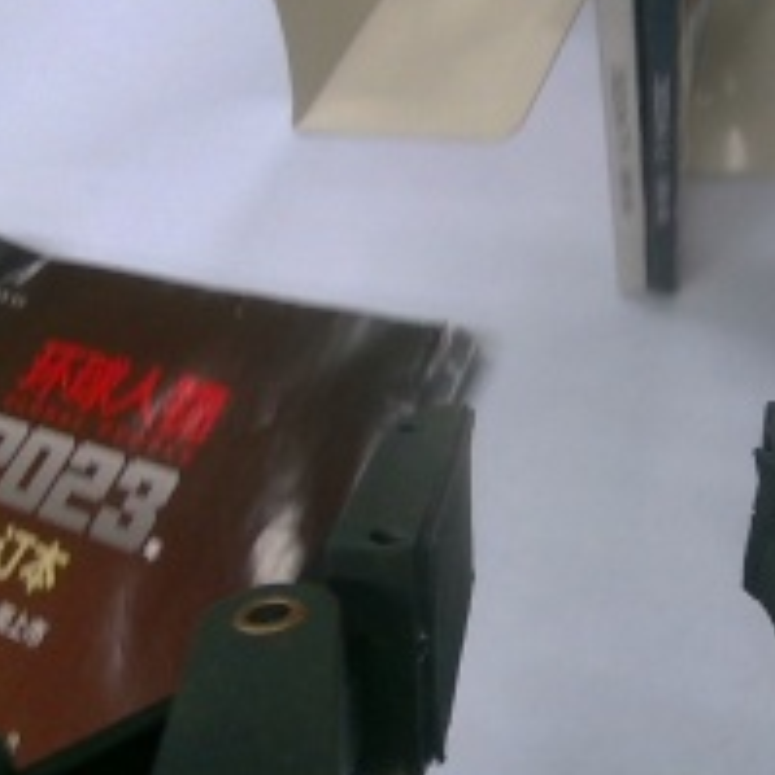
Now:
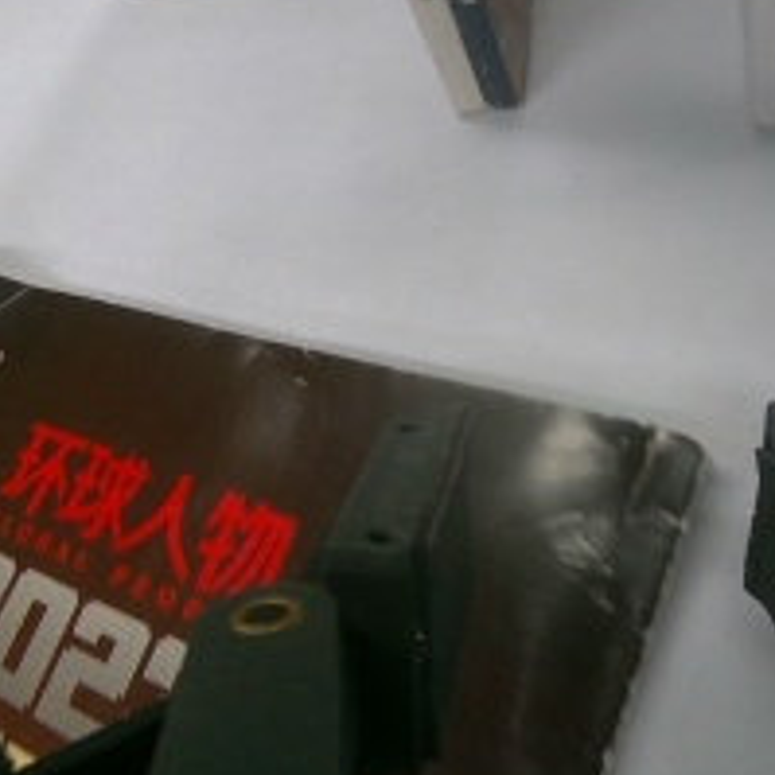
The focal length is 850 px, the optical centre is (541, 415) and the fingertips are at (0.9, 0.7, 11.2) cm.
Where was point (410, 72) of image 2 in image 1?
[578, 252]
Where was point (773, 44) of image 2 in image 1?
out of view
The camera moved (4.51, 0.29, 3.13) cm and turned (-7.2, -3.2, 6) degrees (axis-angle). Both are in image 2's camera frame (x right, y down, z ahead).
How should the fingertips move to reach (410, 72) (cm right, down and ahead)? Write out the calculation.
Match in image 1: (578, 252)
Lens distortion: small
With the camera's turn undone = (578, 252) rotated by (7.2, 3.2, -6) degrees = (604, 132)
Shift in x = 604 - 410 = 194 px
Pixels from centre = 604 - 541 = 63 px
Depth = (focal length * move right - pixels from centre * move ahead) / shift = (850 * 4.51 - 63 * 3.13) / 194 = (3833.5 - 197.19) / 194 = 3636.31 / 194 = 18.7 cm
Right of the camera = (x - centre x) * depth / focal length = (410 - 541) * 18.7 / 850 = -2.9 cm
Down from the camera = (y - centre y) * depth / focal length = (72 - 415) * 18.7 / 850 = -7.5 cm
From the fingertips = (right, down, depth) - fingertips = (-2.9, -7.5, 18.7) - (0.9, 0.7, 11.2) = (-3.8, -8.2, 7.5) cm
Would the fingertips close on that exact spot? no
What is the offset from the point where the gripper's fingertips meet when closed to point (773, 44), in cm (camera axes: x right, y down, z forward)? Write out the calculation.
Match in image 1: out of view, so can't triangulate
Depth by eye: about 13.8 cm
Right of the camera = (x - centre x) * depth / focal length = (773 - 541) * 13.8 / 850 = 3.8 cm
Down from the camera = (y - centre y) * depth / focal length = (44 - 415) * 13.8 / 850 = -6.0 cm
From the fingertips = (right, down, depth) - fingertips = (3.8, -6.0, 13.8) - (0.9, 0.7, 11.2) = (2.9, -6.7, 2.6) cm
Would the fingertips close on that exact spot? no
